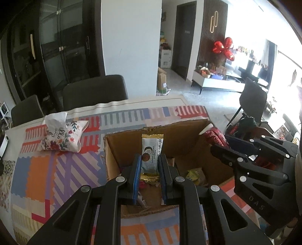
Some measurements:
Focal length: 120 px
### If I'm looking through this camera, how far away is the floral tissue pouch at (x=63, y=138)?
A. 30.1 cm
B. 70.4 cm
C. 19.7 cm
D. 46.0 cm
A

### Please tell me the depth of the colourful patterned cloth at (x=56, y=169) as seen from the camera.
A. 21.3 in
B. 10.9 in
B

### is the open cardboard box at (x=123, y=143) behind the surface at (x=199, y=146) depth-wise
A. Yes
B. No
B

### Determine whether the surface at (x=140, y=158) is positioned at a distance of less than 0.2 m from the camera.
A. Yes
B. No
A

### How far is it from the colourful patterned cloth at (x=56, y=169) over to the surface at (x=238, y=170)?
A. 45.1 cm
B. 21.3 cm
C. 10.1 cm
A

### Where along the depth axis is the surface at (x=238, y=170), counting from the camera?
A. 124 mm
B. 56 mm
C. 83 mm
C

